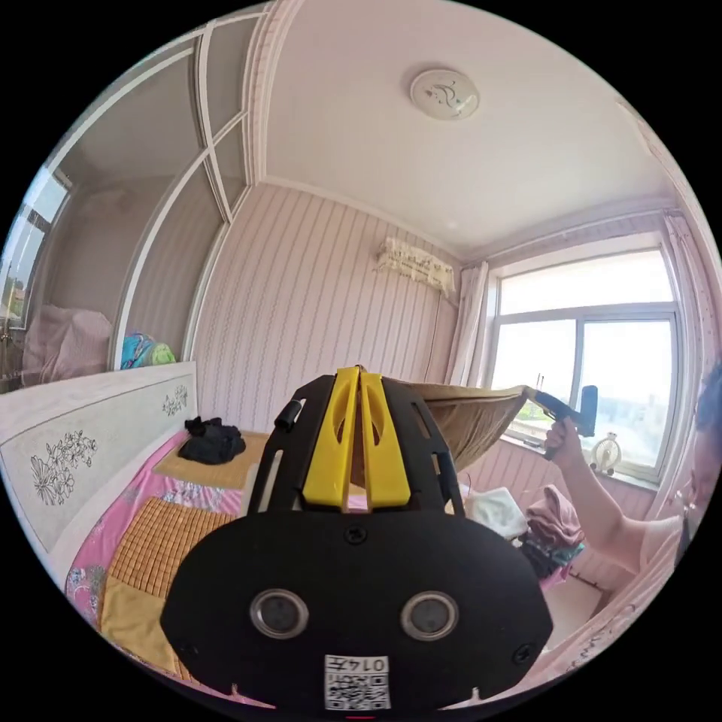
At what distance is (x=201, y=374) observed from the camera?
5.092 ft

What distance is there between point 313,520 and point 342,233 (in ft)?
7.93

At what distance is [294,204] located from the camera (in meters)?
1.72

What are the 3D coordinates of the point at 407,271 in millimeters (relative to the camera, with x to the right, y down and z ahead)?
(488, -1093, 2214)

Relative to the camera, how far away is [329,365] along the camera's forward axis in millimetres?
2042

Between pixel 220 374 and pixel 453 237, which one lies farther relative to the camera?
pixel 453 237

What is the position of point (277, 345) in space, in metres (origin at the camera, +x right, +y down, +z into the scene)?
(-0.782, -0.210, 1.817)

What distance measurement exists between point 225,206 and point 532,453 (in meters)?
3.50

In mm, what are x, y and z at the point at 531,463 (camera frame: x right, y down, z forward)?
(1602, 907, 1521)

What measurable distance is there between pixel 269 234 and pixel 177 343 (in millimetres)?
1286

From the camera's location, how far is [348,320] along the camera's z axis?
2.08 metres

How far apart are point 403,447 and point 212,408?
6.900 ft

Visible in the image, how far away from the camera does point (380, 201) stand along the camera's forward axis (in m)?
1.89

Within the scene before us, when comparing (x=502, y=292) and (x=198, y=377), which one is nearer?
(x=198, y=377)

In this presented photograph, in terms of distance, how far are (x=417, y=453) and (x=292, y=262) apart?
212.1 cm

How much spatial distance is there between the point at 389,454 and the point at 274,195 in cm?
256.5

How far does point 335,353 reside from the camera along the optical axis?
2.06 m

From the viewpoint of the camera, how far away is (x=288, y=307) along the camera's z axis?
5.983ft

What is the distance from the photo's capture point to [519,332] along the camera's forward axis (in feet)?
7.06

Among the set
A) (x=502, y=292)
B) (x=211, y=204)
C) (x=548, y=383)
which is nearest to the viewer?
(x=211, y=204)

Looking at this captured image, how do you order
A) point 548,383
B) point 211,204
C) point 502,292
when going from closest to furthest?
point 211,204
point 548,383
point 502,292

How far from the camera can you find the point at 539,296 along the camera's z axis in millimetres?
1943

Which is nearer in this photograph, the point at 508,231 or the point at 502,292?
the point at 508,231
